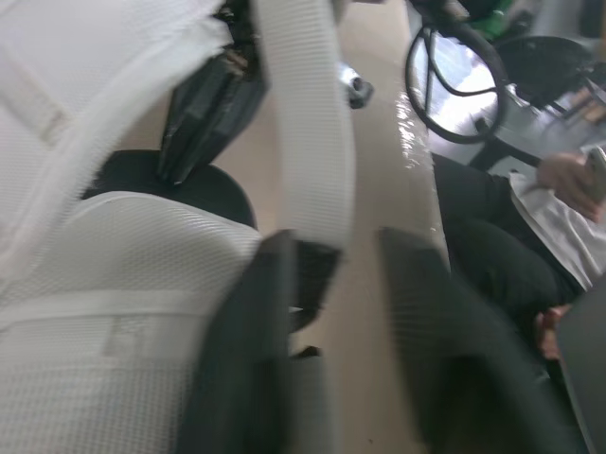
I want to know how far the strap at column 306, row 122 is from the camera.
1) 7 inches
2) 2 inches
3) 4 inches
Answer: 3
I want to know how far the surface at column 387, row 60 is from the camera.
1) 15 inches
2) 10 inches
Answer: 1
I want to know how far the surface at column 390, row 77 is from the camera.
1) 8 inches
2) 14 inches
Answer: 2
